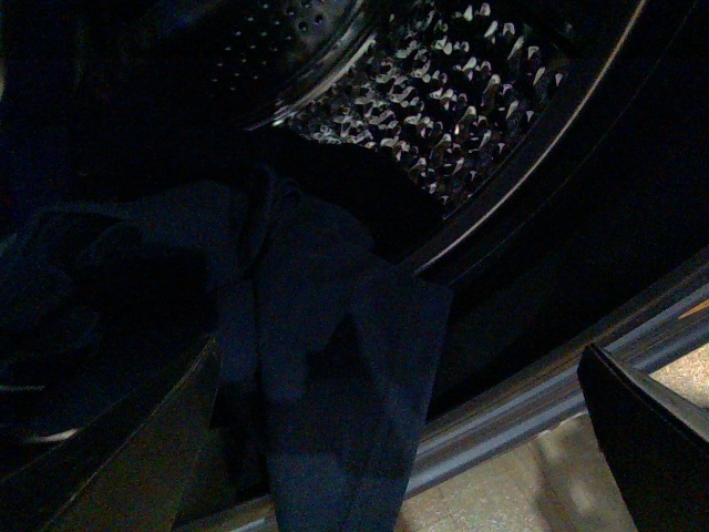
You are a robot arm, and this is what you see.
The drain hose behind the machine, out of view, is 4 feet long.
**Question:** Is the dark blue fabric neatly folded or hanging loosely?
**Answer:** It is hanging loosely and is bunched up in places.

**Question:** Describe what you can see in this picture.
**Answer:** This is a dim close-up of a front-loading washing machine, with light glinting off the metal inside it. Dark blue fabric hangs out over the rim of the opening. Dark gripper fingers reach in from the lower corners, and a patch of pale floor shows at the lower right.

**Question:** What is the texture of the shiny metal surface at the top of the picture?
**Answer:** It is bumpy and dotted with small holes.

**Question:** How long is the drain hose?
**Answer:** 4 feet

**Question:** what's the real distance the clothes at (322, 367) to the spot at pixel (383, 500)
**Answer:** around 6.4 centimeters

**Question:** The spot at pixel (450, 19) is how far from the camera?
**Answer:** around 43.9 centimeters

